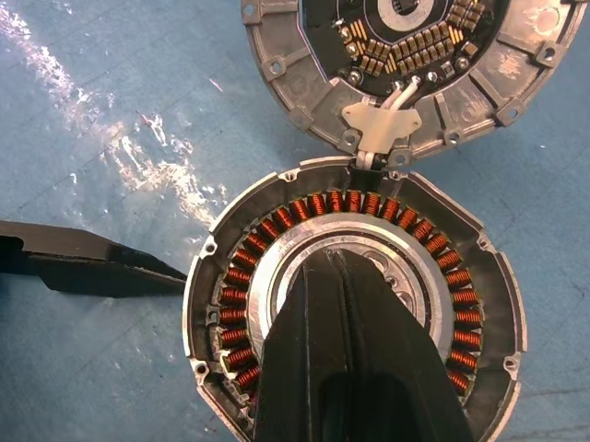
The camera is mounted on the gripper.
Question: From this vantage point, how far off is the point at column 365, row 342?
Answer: Around 0.062 meters

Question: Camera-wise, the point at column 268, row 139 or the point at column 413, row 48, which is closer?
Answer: The point at column 413, row 48

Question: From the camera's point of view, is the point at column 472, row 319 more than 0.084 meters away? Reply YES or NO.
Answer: YES

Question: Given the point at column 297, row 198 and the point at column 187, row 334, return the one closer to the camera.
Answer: The point at column 187, row 334

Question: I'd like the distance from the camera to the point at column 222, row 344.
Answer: Around 0.109 meters

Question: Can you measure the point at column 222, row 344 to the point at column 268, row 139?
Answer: Around 0.091 meters

